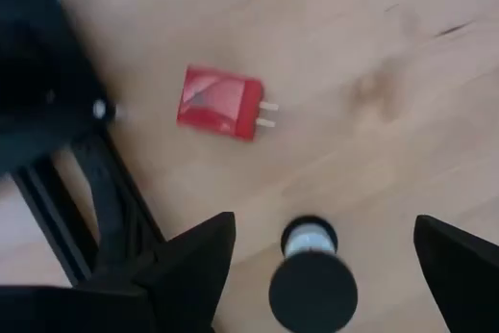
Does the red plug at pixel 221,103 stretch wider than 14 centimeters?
No.

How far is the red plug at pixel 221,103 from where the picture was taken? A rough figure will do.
About 0.23 meters.

